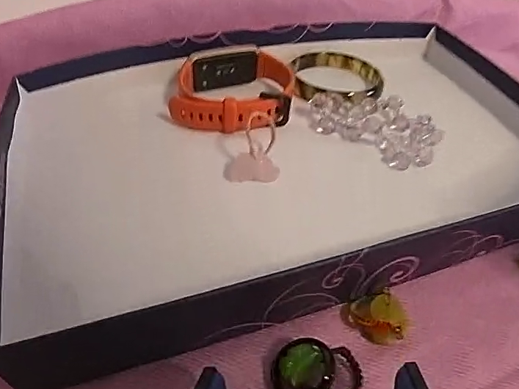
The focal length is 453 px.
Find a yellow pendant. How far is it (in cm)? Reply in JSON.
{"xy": [378, 320], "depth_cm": 15.5}
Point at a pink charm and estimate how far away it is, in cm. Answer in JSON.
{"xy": [251, 158], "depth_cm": 21.2}
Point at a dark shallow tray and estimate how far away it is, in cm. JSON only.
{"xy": [232, 314], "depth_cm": 13.9}
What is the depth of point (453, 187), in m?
0.220
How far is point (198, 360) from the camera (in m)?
0.146
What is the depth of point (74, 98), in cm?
22.6
